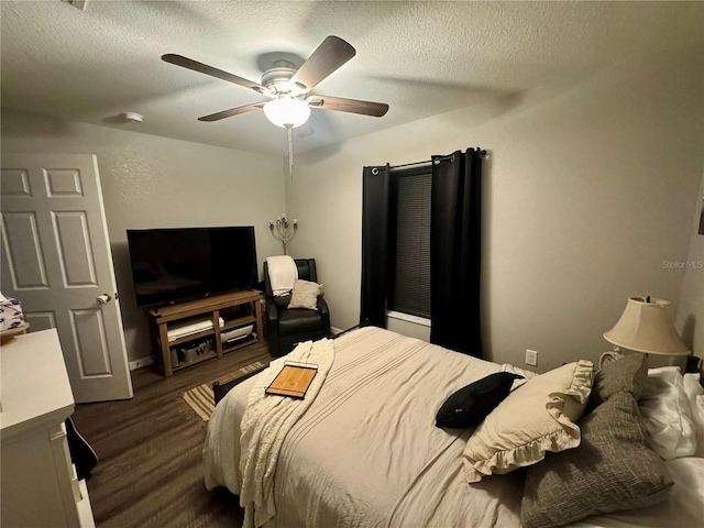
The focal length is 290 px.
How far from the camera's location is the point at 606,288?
6.44 feet

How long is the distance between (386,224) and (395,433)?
2.10 m

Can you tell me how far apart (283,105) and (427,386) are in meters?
1.75

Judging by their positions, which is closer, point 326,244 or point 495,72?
point 495,72

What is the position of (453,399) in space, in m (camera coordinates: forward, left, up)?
(1.30, -0.46, -0.61)

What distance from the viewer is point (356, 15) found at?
131 centimetres

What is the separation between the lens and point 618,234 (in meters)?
1.88

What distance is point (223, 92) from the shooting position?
2018 mm

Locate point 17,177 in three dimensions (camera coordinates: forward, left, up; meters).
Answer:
(2.03, 2.38, 0.61)

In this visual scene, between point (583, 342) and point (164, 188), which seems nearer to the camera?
point (583, 342)

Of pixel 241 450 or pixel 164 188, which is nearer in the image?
pixel 241 450

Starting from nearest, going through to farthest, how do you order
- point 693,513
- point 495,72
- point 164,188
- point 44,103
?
point 693,513 → point 495,72 → point 44,103 → point 164,188

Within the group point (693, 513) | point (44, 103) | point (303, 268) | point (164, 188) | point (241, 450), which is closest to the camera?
point (693, 513)

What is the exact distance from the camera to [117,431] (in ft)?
6.90

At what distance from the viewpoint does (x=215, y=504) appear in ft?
5.16

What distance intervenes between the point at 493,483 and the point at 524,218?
73.8 inches

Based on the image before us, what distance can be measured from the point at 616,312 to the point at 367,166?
2.40 meters

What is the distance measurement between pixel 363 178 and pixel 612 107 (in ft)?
6.51

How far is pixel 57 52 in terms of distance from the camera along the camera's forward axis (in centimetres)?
151

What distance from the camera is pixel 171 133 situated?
2918mm

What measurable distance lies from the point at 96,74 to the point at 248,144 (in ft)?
5.57

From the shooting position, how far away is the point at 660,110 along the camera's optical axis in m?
1.69

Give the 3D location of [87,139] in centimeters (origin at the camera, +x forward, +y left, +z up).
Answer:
(261, 241, 114)
